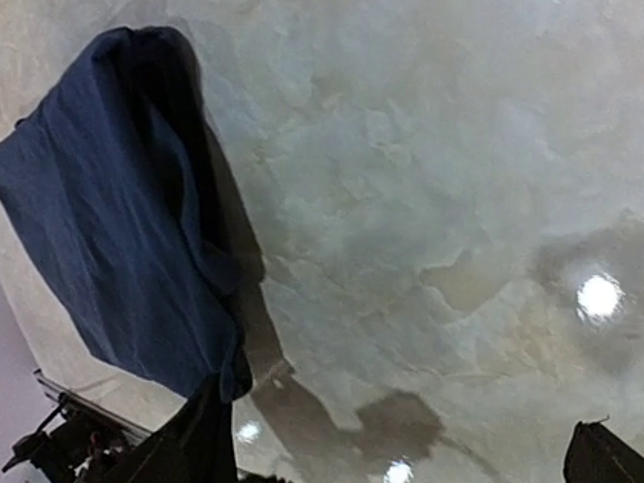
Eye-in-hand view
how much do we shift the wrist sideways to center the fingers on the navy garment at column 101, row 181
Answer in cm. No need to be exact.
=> I'd say 17 centimeters left.
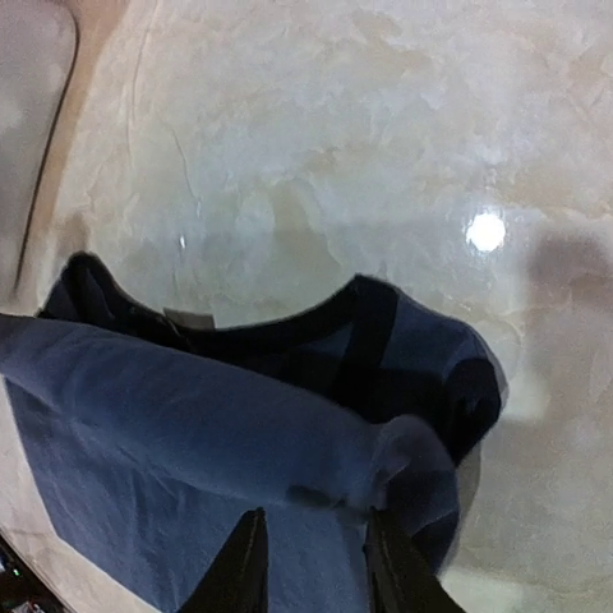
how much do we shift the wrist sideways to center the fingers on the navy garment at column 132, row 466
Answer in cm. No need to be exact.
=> I'd say 11 centimeters left.
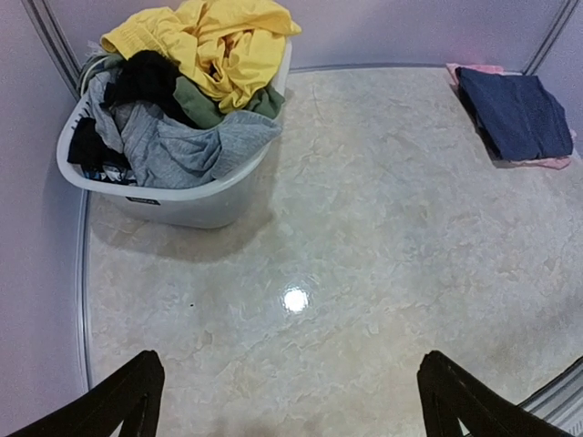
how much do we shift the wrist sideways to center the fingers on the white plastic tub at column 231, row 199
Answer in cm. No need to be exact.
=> I'd say 7 centimeters left.
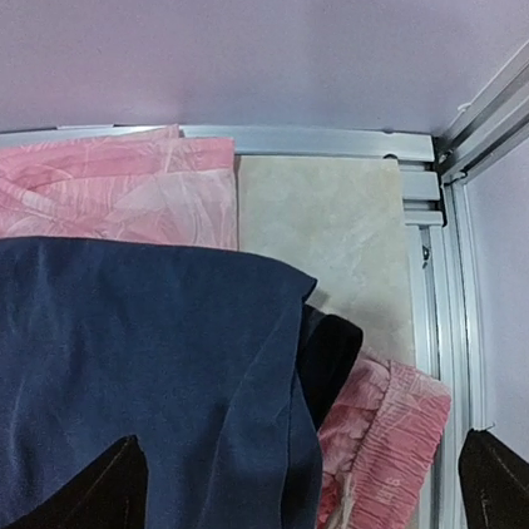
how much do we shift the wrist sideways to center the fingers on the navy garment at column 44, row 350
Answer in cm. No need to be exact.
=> I'd say 12 centimeters left.
